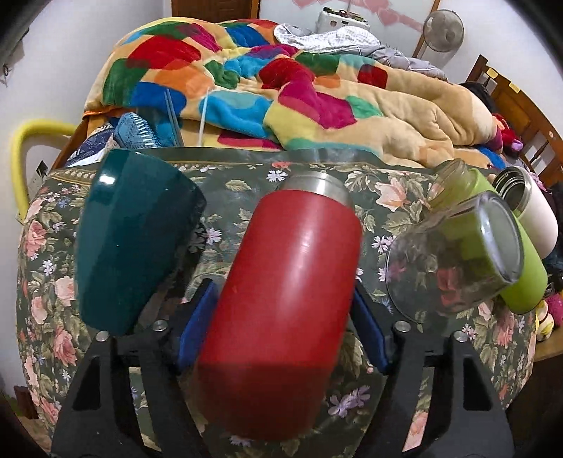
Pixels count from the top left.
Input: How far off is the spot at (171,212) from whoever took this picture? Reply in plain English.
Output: 9.0 centimetres.
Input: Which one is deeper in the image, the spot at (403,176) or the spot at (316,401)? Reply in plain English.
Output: The spot at (403,176) is more distant.
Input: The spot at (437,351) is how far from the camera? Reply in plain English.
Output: It's 5.4 centimetres away.
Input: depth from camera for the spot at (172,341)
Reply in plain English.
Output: Estimated at 6.4 centimetres.
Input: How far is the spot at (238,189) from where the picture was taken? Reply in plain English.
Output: Roughly 15.9 centimetres from the viewpoint.
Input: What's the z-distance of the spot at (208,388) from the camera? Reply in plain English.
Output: It's roughly 6.5 centimetres from the lens.
